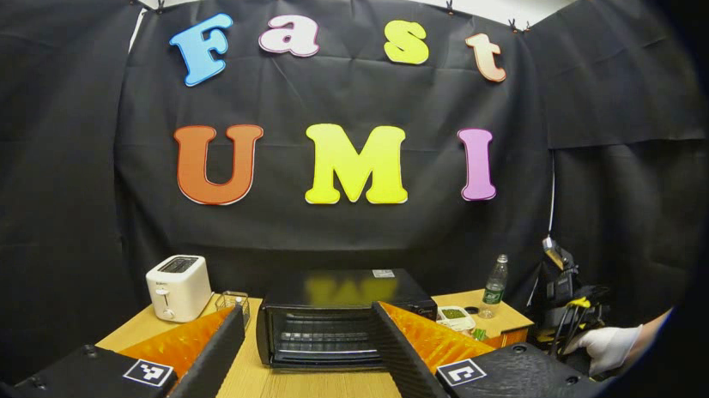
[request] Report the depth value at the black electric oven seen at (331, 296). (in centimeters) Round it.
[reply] I'd estimate 46 cm.
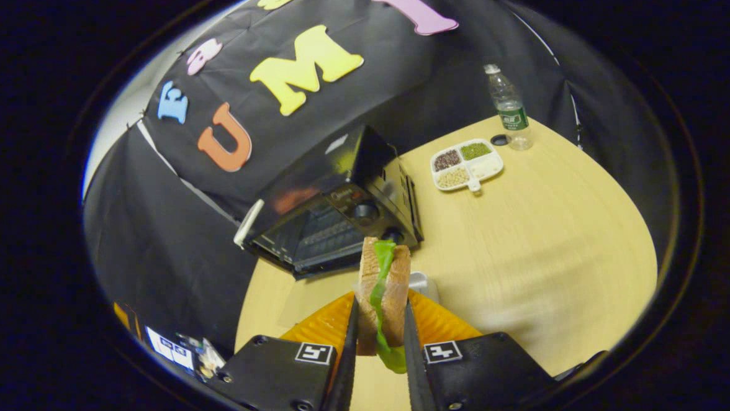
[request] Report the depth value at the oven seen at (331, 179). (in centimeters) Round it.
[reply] I'd estimate 28 cm.
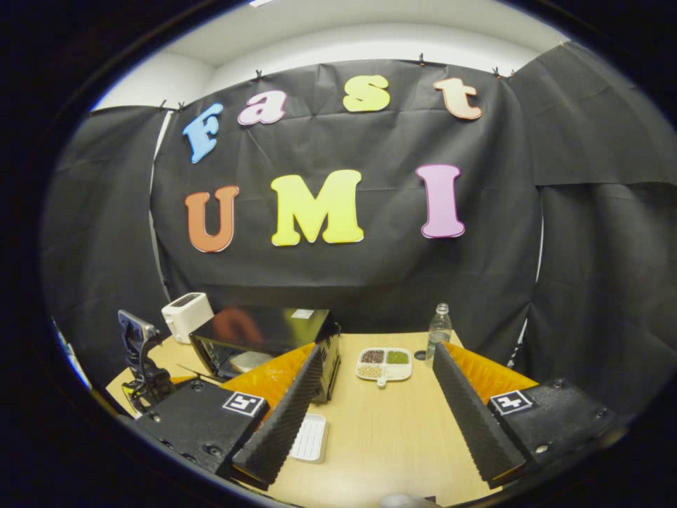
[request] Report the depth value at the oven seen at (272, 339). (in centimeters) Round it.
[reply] I'd estimate 46 cm.
